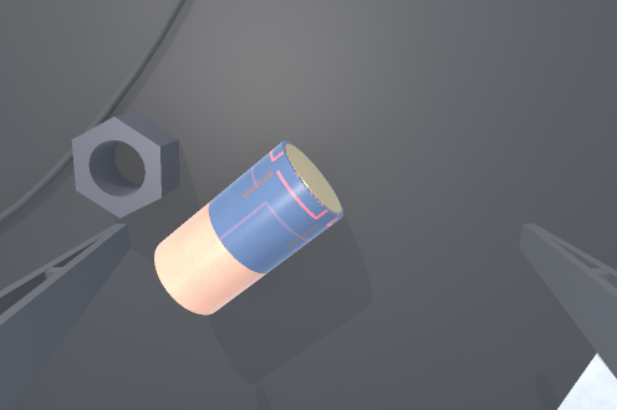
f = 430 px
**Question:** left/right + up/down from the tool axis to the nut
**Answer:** left: 8.3 centimetres; up: 0.2 centimetres

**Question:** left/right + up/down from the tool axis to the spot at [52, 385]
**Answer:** left: 12.6 centimetres; down: 10.4 centimetres

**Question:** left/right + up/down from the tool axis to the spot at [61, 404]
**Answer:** left: 12.3 centimetres; down: 11.4 centimetres

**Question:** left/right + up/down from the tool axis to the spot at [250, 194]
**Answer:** left: 2.3 centimetres; up: 0.3 centimetres

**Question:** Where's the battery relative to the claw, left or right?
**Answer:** left

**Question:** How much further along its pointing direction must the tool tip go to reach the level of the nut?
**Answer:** ~4.8 centimetres

